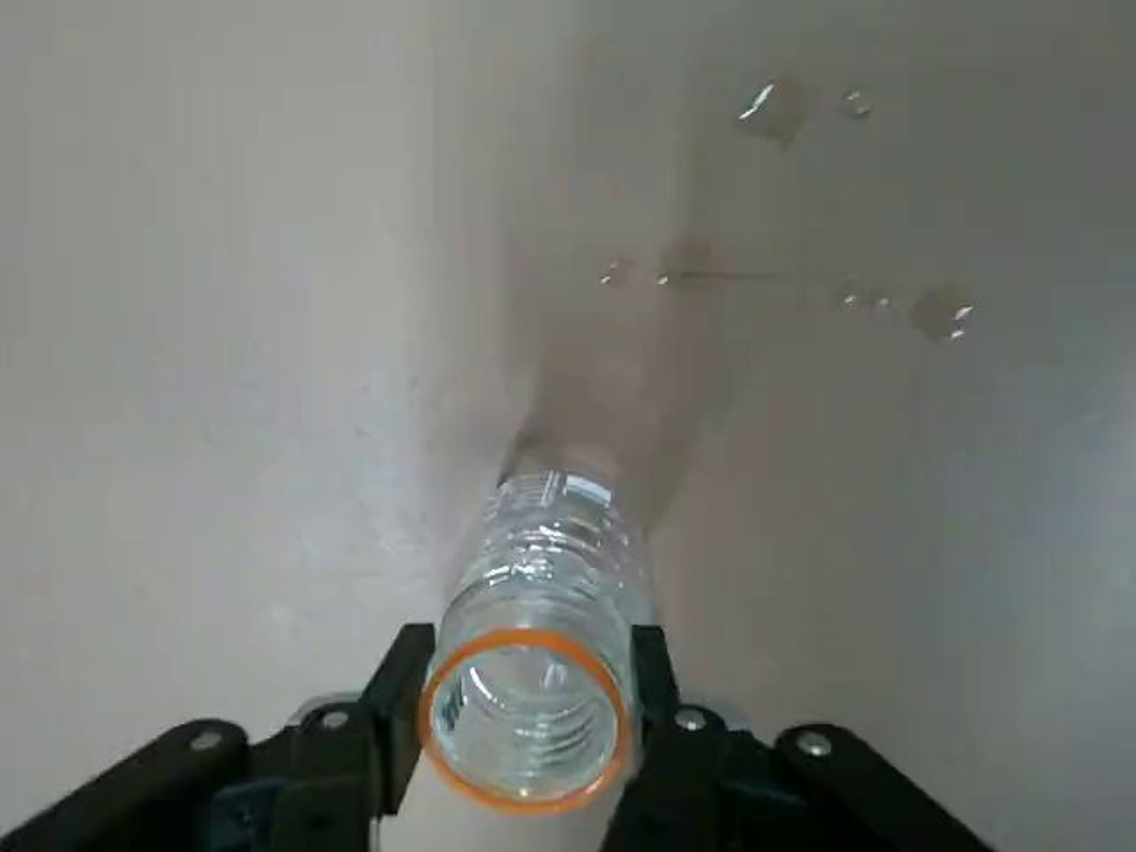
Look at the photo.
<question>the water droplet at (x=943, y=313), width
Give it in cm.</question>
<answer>about 1.8cm</answer>
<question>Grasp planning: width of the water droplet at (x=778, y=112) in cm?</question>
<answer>about 1.6cm</answer>
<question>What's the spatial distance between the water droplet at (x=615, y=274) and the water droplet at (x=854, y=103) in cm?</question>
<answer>about 8.6cm</answer>
